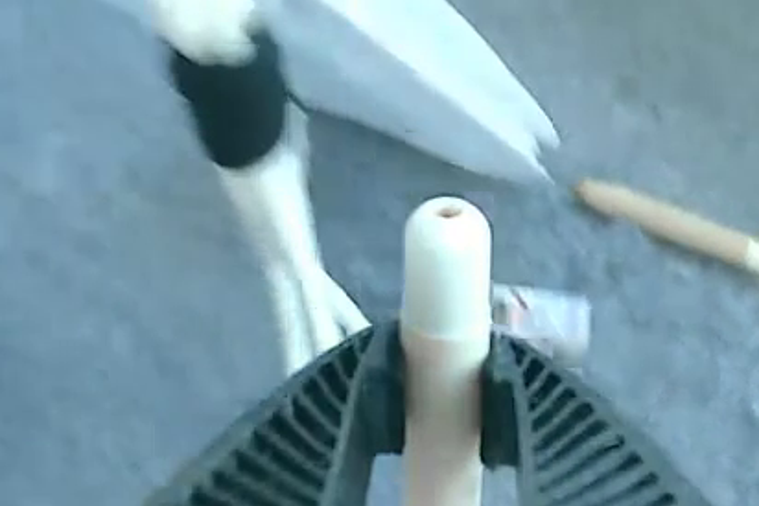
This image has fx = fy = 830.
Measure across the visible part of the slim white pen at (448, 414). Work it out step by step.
Real size ≈ 1.2 cm
Edge pixels: (405, 414), (480, 415)
Apparent size = sqrt((480 - 405)^2 + (415 - 414)^2) = 75 px
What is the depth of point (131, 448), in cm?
26.5
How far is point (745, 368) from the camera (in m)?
0.281
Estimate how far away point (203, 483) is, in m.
0.090
